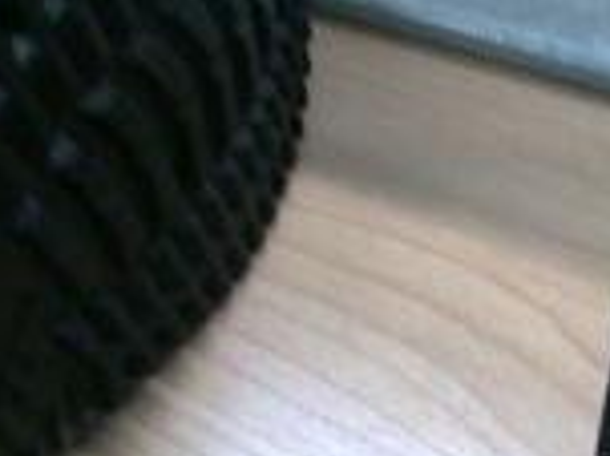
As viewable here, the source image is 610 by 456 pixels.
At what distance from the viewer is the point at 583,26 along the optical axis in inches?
10.20

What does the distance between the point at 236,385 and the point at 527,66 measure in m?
0.12

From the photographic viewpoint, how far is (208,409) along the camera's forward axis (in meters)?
0.19

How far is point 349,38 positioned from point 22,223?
5.76 inches

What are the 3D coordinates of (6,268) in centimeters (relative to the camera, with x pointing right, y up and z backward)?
(-4.9, -0.7, -13.9)

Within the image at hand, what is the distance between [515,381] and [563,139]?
7.1 centimetres

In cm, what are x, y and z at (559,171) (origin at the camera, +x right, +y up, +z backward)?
(6.0, 1.4, -23.1)

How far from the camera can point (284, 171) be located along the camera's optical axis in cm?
22.6

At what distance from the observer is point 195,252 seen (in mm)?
187

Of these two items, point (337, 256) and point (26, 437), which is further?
point (337, 256)

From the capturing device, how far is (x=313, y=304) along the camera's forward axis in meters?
0.21

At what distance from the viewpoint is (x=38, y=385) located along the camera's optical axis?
15.3cm

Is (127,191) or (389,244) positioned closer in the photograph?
(127,191)

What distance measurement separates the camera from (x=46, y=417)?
0.16 meters

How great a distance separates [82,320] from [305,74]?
0.331 feet

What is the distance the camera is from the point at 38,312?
5.83 inches

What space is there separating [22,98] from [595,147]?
153 millimetres

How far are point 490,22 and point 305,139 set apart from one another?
0.210 ft

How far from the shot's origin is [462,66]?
254 millimetres

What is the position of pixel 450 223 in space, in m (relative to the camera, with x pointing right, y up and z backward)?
(0.033, 0.001, -0.222)

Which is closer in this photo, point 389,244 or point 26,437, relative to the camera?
point 26,437
